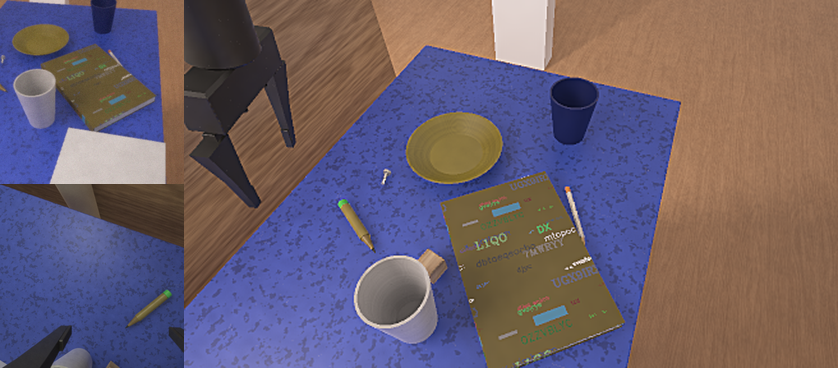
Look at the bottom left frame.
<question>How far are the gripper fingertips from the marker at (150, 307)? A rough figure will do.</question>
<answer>19 cm</answer>
